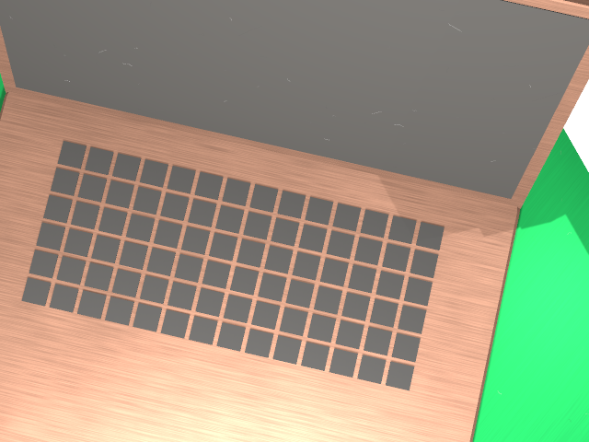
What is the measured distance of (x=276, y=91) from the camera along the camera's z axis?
0.751 metres

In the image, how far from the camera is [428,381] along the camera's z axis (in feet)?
2.617

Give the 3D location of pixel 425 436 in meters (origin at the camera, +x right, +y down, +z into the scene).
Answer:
(0.086, 0.140, 0.793)

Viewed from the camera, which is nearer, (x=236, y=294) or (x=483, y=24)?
(x=483, y=24)

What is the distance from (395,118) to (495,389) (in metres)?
0.199

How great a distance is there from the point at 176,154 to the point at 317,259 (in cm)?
11.9

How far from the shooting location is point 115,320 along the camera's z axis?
803mm

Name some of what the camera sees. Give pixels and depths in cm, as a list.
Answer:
- laptop (266, 211): 81.4 cm

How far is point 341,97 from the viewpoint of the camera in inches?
29.16

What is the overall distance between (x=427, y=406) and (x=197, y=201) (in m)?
0.204

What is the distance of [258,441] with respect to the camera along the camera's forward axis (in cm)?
79.2

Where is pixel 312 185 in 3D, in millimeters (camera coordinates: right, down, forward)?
(12, -24, 816)

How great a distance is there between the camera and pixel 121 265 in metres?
0.809

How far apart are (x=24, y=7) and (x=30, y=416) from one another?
265 mm

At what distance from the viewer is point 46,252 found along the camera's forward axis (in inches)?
31.85

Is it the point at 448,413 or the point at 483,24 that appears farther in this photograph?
the point at 448,413

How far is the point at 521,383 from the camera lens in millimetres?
809

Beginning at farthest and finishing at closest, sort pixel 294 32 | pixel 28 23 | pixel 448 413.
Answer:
1. pixel 448 413
2. pixel 28 23
3. pixel 294 32
